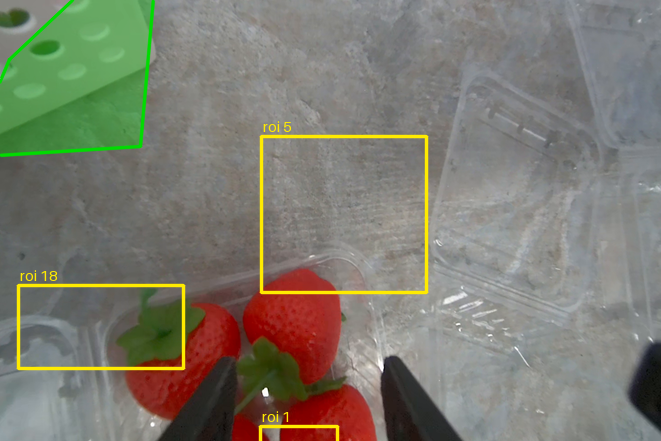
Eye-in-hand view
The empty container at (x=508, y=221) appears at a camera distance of 181 millimetres.
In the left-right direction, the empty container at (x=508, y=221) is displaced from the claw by 118 millimetres to the right.
